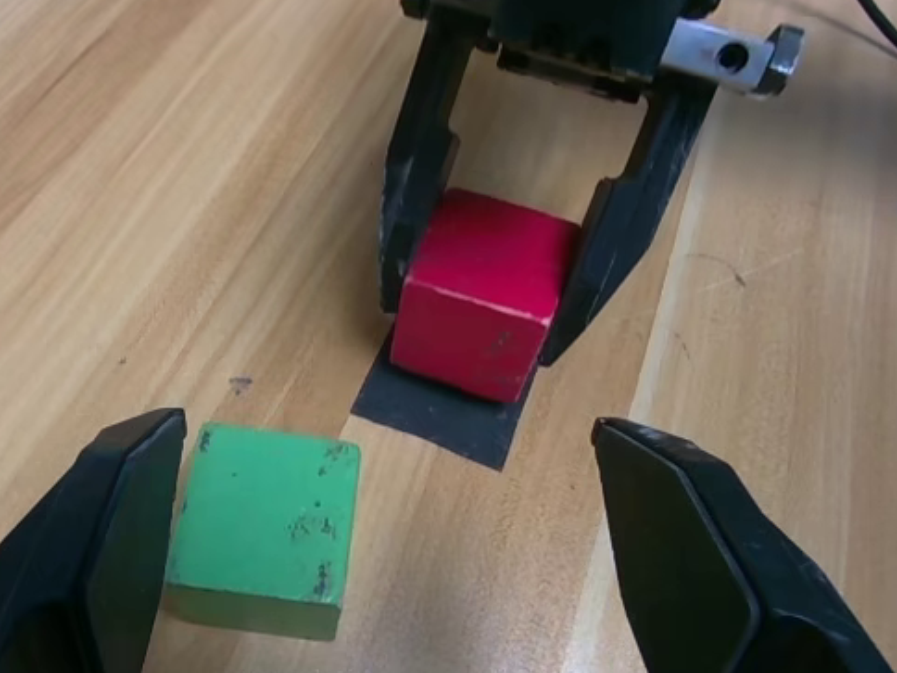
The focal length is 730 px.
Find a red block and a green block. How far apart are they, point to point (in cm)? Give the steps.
Red block: pixel (488, 271), depth ≈ 19.2 cm
Green block: pixel (262, 540), depth ≈ 16.1 cm
Offset across the image ≈ 8.6 cm
Depth offset = 19.2 − 16.1 = 3.1 cm
Straight-line distance = √(offset across the image² + depth offset²) = √(8.6² + 3.1²) = 9.1 cm
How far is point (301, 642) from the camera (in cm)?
18.8
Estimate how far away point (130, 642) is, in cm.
9.0
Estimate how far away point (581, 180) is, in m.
0.278
